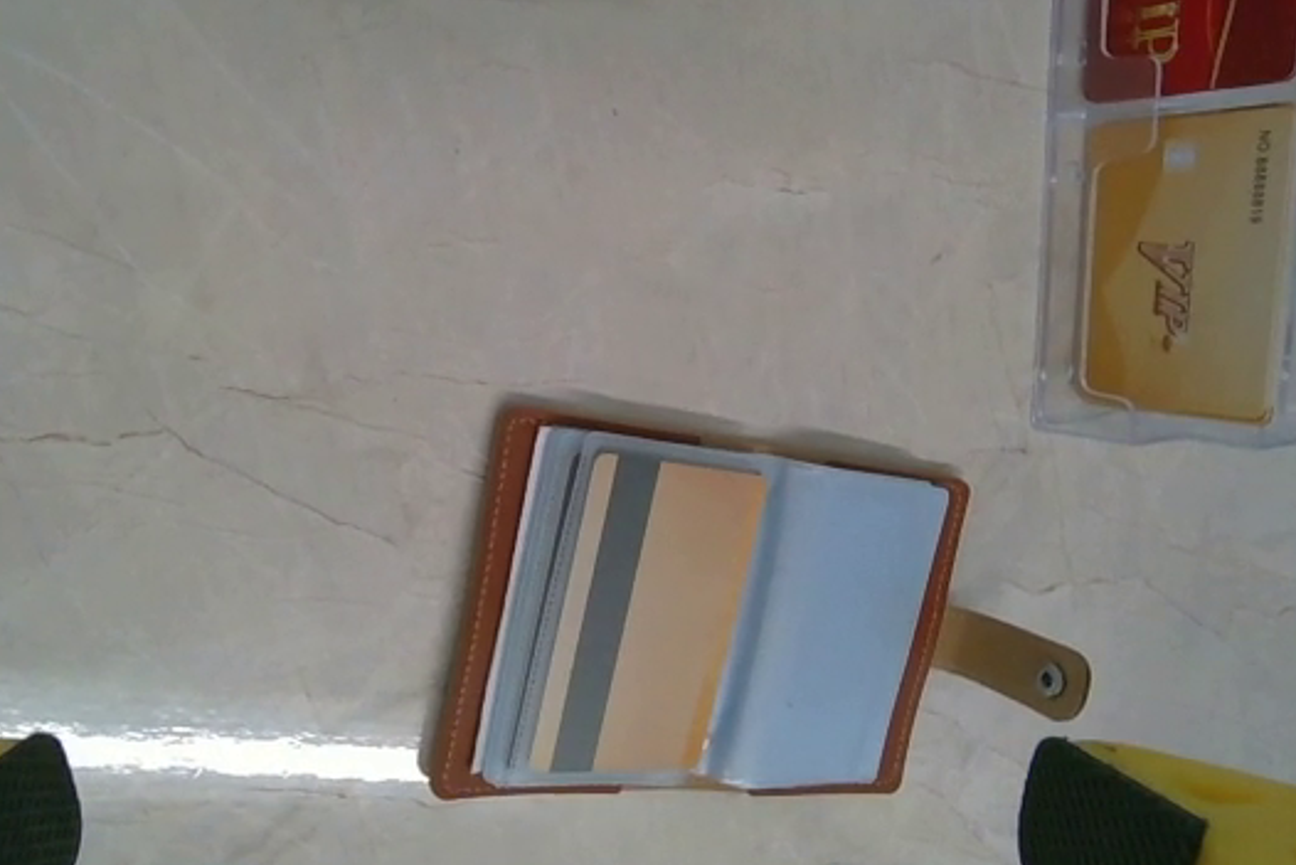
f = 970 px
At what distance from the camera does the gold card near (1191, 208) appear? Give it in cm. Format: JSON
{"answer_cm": 27.9}

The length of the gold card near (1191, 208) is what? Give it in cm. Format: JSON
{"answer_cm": 8.7}

